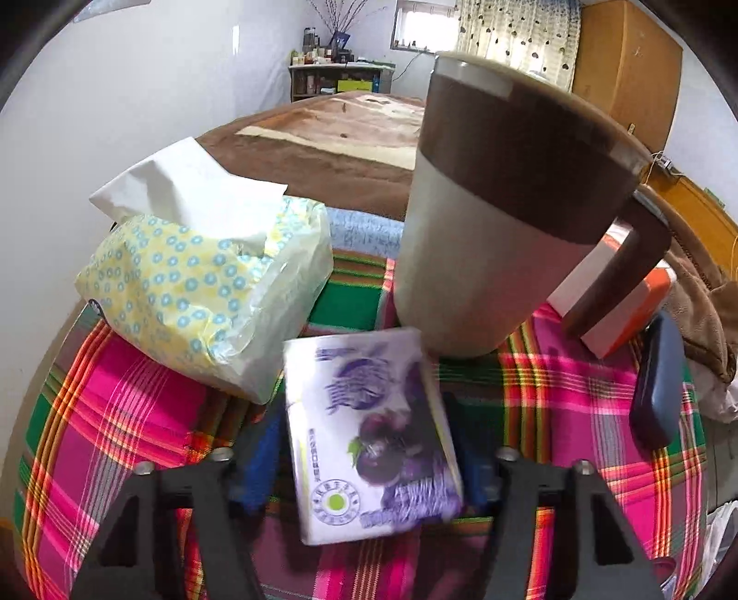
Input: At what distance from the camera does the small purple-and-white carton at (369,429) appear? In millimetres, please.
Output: 82 millimetres
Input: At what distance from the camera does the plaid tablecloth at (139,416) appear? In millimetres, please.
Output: 99 millimetres
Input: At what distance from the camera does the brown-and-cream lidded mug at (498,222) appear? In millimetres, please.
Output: 64 millimetres
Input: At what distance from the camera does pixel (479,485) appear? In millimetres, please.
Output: 64 millimetres
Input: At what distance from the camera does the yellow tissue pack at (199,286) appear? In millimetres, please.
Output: 82 millimetres
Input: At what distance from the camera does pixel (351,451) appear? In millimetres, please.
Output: 78 millimetres
